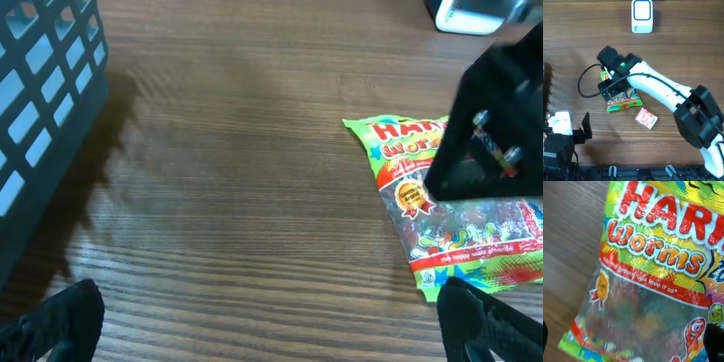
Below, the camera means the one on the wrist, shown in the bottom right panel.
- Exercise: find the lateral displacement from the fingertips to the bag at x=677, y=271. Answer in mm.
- Looks like 32 mm to the right.
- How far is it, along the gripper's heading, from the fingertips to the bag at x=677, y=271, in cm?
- Approx. 1.9 cm.
